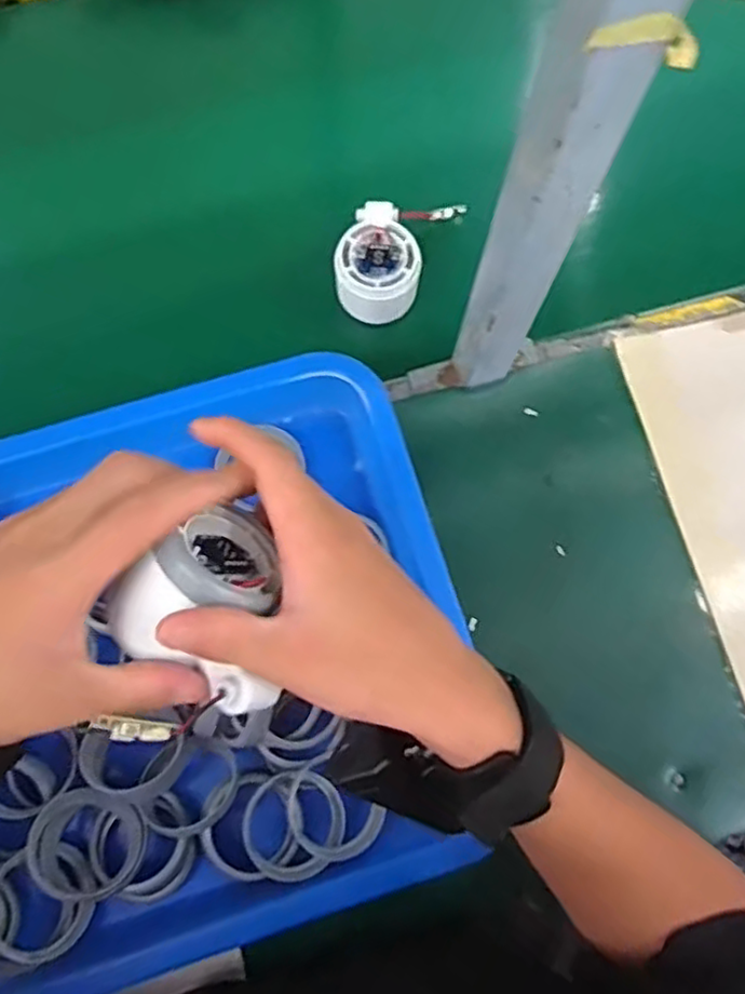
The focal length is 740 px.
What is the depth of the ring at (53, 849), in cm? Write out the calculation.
Edges: (26, 843), (147, 843)
Actual span: about 6.8 cm
Span in pixels = 147 - 26 = 121 px
Depth = focal length * actual span / span in pixels = 740 * 6.8 / 121 = 41.6 cm
